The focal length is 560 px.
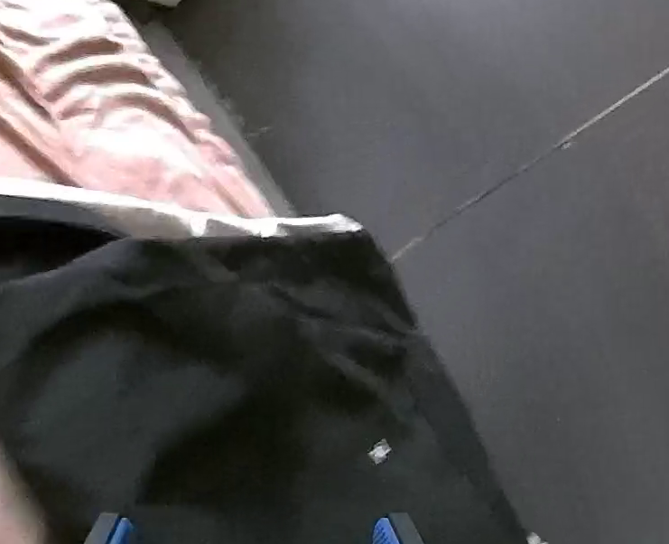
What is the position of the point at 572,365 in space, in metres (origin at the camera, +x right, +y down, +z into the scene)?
(0.514, 0.177, 1.098)

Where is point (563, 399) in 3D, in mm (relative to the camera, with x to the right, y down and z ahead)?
(509, 256, 1118)

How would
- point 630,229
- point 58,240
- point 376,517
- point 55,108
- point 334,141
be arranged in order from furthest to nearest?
1. point 334,141
2. point 630,229
3. point 55,108
4. point 376,517
5. point 58,240

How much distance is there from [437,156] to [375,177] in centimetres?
15.4

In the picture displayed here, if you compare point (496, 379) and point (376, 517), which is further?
point (496, 379)

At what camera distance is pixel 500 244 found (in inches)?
44.72

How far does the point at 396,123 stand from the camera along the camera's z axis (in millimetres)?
1181

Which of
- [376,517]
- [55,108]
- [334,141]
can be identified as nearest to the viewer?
[376,517]

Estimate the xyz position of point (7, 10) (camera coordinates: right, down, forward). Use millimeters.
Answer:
(-233, -213, 336)

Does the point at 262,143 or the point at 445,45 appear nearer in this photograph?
the point at 445,45

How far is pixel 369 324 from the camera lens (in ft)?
1.002

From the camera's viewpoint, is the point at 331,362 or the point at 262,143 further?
the point at 262,143

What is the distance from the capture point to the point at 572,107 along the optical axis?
3.275 feet

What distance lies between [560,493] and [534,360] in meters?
0.331

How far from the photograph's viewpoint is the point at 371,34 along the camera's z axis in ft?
3.780

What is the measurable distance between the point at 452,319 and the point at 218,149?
34.97 inches

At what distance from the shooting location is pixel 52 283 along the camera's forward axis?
0.152 m

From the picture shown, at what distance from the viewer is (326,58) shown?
1.216m

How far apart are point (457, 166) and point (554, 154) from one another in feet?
0.692

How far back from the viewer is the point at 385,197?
48.63 inches

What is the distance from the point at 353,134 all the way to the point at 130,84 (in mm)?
881

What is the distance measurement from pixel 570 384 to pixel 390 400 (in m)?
0.980

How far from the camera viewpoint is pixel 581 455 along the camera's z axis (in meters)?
1.111
